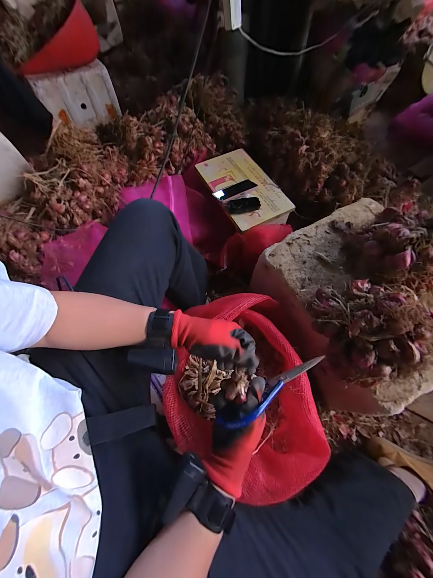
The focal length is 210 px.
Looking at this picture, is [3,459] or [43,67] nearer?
[3,459]

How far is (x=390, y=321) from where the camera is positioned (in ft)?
1.21

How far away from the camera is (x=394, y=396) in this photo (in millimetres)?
427

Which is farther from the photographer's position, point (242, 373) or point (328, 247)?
point (328, 247)

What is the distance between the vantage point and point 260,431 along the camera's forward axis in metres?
0.32

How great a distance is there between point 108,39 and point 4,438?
2.28 meters

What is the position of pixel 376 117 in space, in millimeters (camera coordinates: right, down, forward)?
(1134, -1214, 1506)

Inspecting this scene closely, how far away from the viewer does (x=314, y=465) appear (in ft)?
1.10

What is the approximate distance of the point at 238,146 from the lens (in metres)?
1.03

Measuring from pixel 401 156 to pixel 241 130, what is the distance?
42.12 inches

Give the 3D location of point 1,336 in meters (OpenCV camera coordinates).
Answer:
(-0.226, 0.050, 0.223)

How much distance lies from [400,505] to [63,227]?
1.31 meters

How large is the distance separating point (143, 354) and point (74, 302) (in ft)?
0.41

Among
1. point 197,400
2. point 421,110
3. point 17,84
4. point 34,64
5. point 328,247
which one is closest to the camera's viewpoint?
point 197,400

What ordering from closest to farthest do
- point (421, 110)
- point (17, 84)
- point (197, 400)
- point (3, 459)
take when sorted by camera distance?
point (3, 459) < point (197, 400) < point (17, 84) < point (421, 110)

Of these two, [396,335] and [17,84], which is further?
[17,84]

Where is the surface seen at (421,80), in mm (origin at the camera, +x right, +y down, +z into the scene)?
(1491, -1510, 1542)

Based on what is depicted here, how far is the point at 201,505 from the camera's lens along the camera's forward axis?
268 mm

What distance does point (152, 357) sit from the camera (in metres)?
0.31

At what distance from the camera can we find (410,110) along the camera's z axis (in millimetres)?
1370

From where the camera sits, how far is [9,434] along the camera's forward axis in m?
0.19

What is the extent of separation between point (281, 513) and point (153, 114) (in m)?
1.53

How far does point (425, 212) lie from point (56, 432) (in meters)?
0.81
